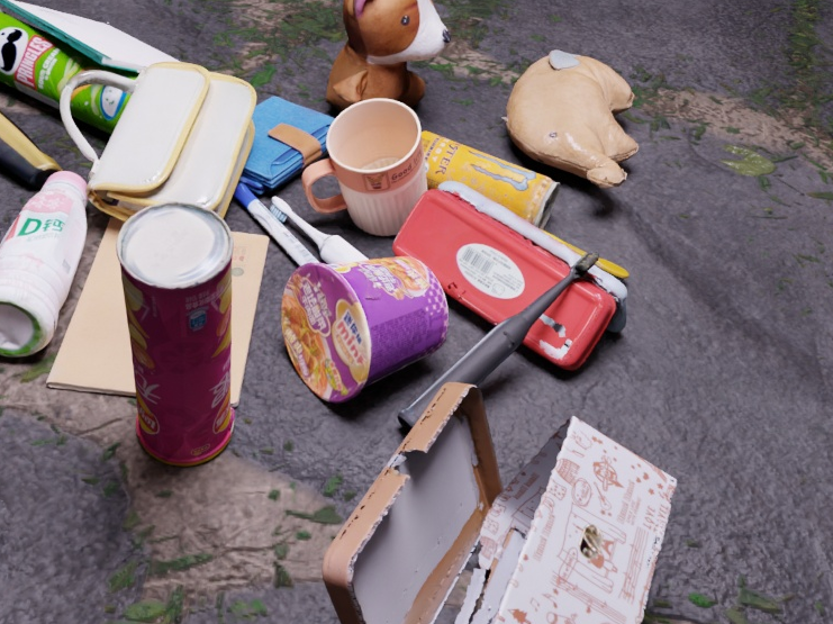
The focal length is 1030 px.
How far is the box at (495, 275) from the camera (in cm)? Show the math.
Edge pixels: (424, 194), (623, 323)
Actual size across the view ≈ 21.0 cm
Size in pixels = √((623 - 424)² + (323 - 194)²) = 237 px
Distance from the camera = focal length · actual size / size in pixels = 1030 · 21.0 / 237 = 91.3 cm
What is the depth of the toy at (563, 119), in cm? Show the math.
Edge pixels: (509, 94), (638, 147)
Actual size across the view ≈ 14.6 cm
Size in pixels = √((638 - 509)² + (147 - 94)²) = 139 px
Distance from the camera = focal length · actual size / size in pixels = 1030 · 14.6 / 139 = 108.2 cm
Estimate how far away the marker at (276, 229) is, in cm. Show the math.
Edge pixels: (236, 186), (312, 263)
Actual size across the view ≈ 9.9 cm
Size in pixels = √((312 - 236)² + (263 - 186)²) = 108 px
Distance from the camera = focal length · actual size / size in pixels = 1030 · 9.9 / 108 = 94.4 cm
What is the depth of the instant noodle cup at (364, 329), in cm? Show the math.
Edge pixels: (280, 326), (448, 326)
Actual size across the view ≈ 13.2 cm
Size in pixels = 448 - 280 = 168 px
Distance from the camera = focal length · actual size / size in pixels = 1030 · 13.2 / 168 = 80.9 cm
